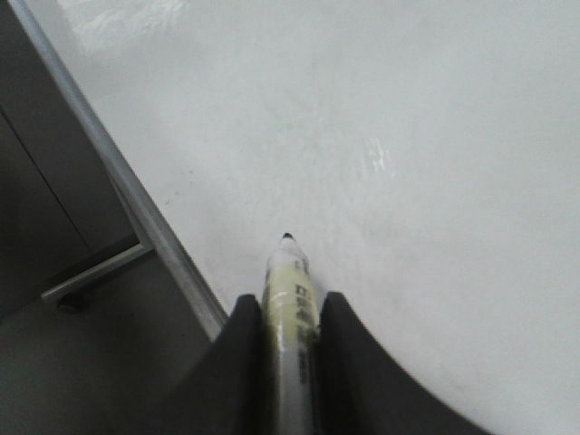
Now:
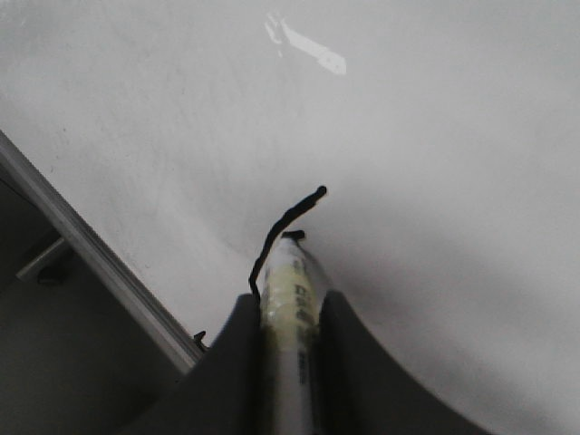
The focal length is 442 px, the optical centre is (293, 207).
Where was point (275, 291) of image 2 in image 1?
moved
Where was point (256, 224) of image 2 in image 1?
[358, 282]
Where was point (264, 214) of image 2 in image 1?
[367, 275]
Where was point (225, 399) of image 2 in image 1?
on the gripper
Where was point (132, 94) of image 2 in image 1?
[266, 156]
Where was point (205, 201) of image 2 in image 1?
[312, 254]
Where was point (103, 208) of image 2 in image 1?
[209, 244]
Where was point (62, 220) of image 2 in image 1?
[165, 247]
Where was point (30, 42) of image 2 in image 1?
[181, 97]
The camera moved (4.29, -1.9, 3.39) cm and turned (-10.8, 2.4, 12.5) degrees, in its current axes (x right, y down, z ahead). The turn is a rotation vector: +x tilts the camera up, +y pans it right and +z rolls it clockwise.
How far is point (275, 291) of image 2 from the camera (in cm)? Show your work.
Same point in image 1: it moved, so can't triangulate
Depth by eye ≈ 10.8 cm
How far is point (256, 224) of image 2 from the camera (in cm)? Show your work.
Same point in image 1: (358, 282)
Lens distortion: small
Without the rotation = (358, 282) rotated by (10.8, -2.4, -12.5) degrees = (344, 185)
Disparity in x = 344 - 256 = 88 px
Pixels from centre = 344 - 293 = 51 px
Depth = (focal length · move right - pixels from centre · move ahead) / disparity = (442 · 4.29 - 51 · 3.39) / 88 = (1896.18 - 172.89) / 88 = 1723.29 / 88 = 19.6 cm
